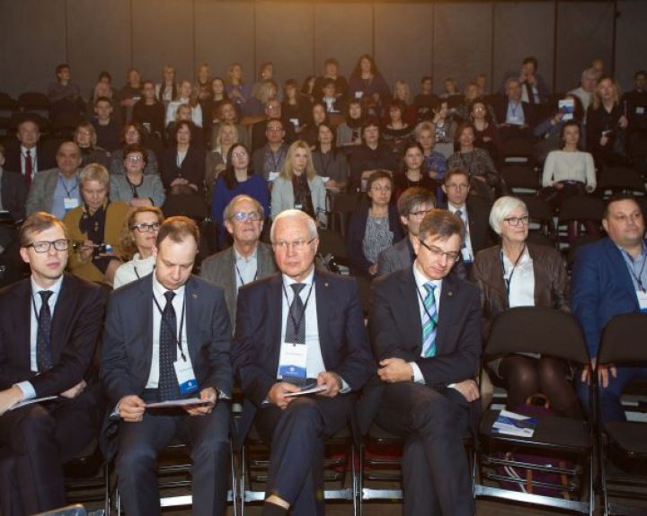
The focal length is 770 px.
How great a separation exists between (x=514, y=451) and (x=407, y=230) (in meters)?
1.67

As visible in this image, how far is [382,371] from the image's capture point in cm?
363

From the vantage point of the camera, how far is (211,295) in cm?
366

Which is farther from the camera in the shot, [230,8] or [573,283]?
[230,8]

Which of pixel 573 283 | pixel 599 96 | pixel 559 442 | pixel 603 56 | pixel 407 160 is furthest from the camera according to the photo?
pixel 603 56

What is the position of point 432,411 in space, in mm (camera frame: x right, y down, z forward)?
(472, 665, 3316)

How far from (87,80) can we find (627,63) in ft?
32.0

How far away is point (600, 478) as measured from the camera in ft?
11.8

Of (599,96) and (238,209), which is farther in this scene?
(599,96)

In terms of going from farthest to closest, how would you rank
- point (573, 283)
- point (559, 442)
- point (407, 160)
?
point (407, 160)
point (573, 283)
point (559, 442)

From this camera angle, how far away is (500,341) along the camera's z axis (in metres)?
4.02

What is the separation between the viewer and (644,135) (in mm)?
9734

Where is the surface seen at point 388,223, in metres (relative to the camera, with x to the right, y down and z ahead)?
(0.51, -0.27, 6.00)

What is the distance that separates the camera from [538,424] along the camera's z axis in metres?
3.68

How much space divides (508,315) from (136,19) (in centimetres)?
1163

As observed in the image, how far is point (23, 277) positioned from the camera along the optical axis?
5.40m

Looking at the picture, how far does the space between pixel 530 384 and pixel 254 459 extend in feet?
5.05

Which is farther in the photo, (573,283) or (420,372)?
(573,283)

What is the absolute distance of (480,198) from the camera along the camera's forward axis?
20.9 ft

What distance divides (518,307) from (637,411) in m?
1.02

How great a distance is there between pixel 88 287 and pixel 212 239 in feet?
9.70

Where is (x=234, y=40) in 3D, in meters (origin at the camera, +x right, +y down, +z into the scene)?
(-1.62, -3.99, 14.05)

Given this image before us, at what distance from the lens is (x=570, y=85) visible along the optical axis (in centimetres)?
1411
